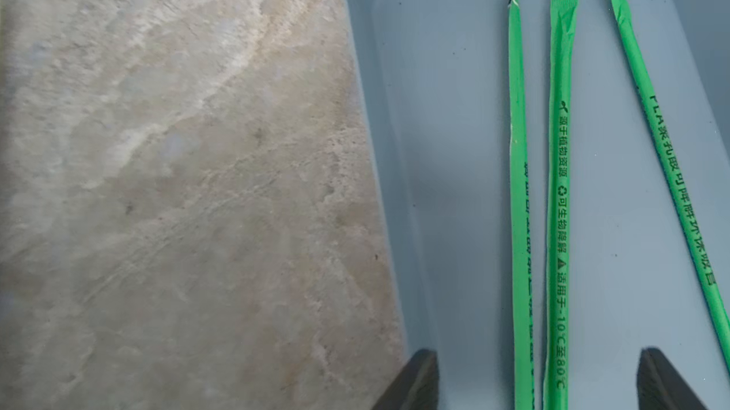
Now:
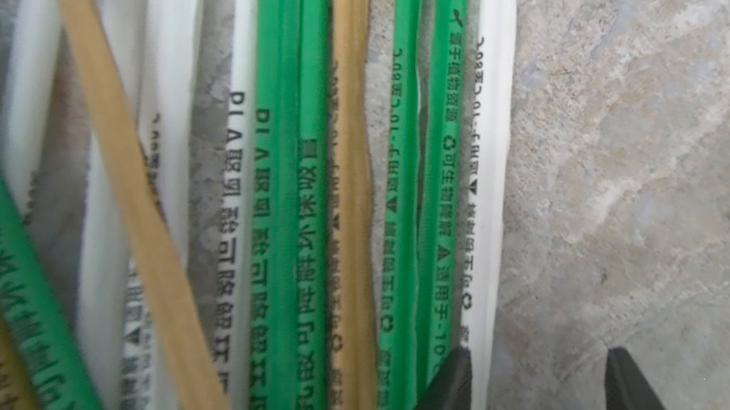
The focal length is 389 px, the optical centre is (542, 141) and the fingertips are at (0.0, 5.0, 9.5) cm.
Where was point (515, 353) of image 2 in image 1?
[28, 294]
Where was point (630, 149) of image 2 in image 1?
[153, 100]
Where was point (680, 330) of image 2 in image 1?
[212, 233]
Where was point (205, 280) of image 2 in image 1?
out of view
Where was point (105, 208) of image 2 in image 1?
out of view
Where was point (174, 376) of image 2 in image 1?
out of view
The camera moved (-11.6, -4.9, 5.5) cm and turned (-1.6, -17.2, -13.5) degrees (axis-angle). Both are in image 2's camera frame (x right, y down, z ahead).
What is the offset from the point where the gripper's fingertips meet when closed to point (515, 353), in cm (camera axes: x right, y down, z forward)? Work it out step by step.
In image 1: (28, 294)
Lens distortion: small
With the camera's turn undone = (28, 294) rotated by (1.6, 17.2, 13.5) degrees = (251, 164)
Shift in x = 251 - 515 = -264 px
Pixels from centre = 251 - 542 = -291 px
Depth = (focal length * move right - pixels from centre * move ahead) / shift = (389 * (-11.6) - (-291) * 5.5) / (-264) = (-4512.4 - (-1600.5)) / (-264) = -2911.9 / (-264) = 11.0 cm
Right of the camera ≈ -0.7 cm
Down from the camera ≈ 5.6 cm
From the fingertips = (right, down, depth) - fingertips = (-0.7, 5.6, 11.0) - (0.0, 5.0, 9.5) = (-0.7, 0.6, 1.5) cm
Between the fingers? maybe
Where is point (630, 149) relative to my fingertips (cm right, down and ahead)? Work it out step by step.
In image 1: (153, 100)
Lens distortion: small
With the camera's turn undone = (153, 100) rotated by (1.6, 17.2, 13.5) degrees = (351, 38)
Shift in x = 351 - 630 = -279 px
Pixels from centre = 351 - 542 = -191 px
Depth = (focal length * move right - pixels from centre * move ahead) / shift = (389 * (-11.6) - (-191) * 5.5) / (-279) = (-4512.4 - (-1050.5)) / (-279) = -3461.9 / (-279) = 12.4 cm
Right of the camera = (x - centre x) * depth / focal length = (630 - 542) * 12.4 / 389 = 2.8 cm
Down from the camera = (y - centre y) * depth / focal length = (149 - 141) * 12.4 / 389 = 0.3 cm
From the fingertips = (right, down, depth) - fingertips = (2.8, 0.3, 12.4) - (0.0, 5.0, 9.5) = (2.8, -4.7, 2.9) cm
Between the fingers? no
